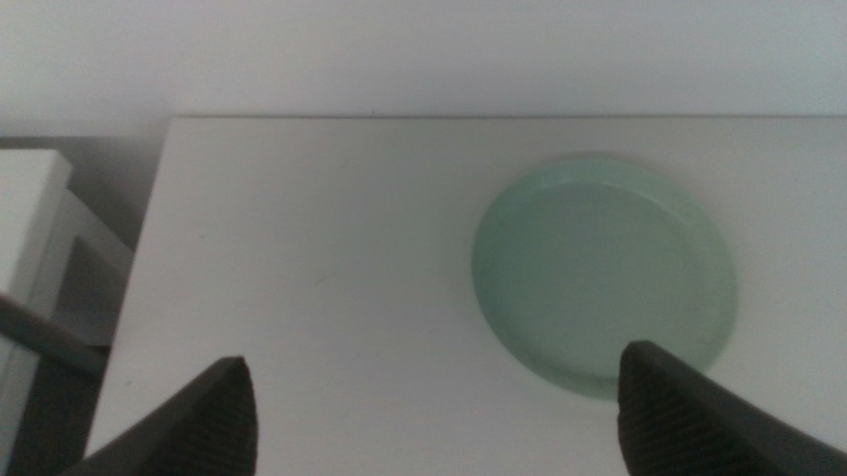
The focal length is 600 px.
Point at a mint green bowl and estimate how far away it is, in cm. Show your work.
Position in the image: (604, 273)
Opposite edges: (483, 311), (721, 238)
Size in the image = sqrt((721 - 483)^2 + (311 - 238)^2) = 249 px
Actual size ≈ 18.1 cm
Depth = focal length * actual size / size in the image = 600 * 18.1 / 249 = 43.6 cm
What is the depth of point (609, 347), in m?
0.408
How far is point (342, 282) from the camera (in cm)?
43.9
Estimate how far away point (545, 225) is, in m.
0.453
